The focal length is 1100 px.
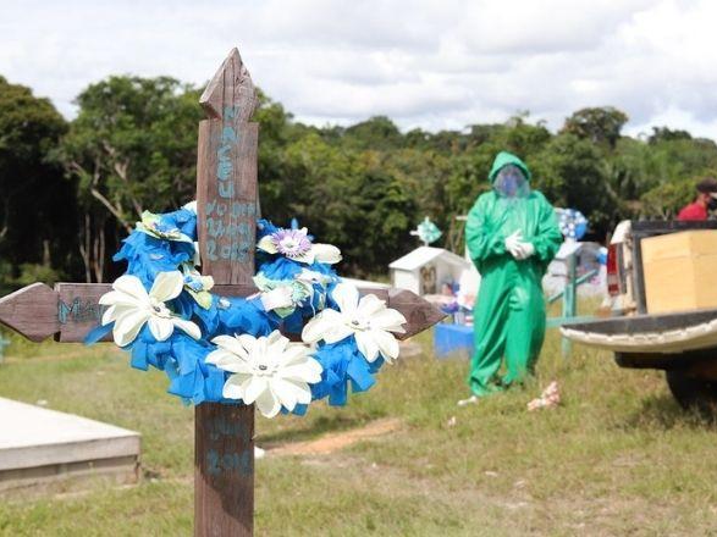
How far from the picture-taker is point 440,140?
52462 mm

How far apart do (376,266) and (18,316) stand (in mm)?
26154

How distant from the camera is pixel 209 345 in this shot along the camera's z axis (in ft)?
10.3

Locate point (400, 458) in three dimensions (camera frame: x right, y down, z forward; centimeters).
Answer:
(28, 127, 736)

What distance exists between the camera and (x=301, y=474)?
681 cm

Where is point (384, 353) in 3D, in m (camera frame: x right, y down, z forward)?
(0.08, 0.25, 3.29)

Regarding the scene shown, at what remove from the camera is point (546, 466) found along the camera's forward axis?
21.5 feet

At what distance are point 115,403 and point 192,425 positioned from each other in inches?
70.3

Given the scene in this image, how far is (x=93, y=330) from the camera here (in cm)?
313

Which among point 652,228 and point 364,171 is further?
point 364,171

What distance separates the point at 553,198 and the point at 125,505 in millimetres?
26423

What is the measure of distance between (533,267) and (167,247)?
6388mm

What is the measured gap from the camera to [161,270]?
10.4ft

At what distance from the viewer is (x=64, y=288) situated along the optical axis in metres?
3.10

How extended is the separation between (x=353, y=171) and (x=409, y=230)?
2.21 meters

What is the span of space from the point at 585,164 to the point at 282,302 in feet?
105

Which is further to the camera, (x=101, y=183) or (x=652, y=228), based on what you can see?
(x=101, y=183)

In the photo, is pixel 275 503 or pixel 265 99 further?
pixel 265 99

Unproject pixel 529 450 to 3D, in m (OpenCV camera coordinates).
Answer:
(1.09, 1.16, 6.99)

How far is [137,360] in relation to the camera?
9.83 ft

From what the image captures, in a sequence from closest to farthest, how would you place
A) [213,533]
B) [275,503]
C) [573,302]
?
[213,533]
[275,503]
[573,302]

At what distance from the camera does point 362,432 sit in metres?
9.03

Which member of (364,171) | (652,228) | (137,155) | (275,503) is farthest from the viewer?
(364,171)
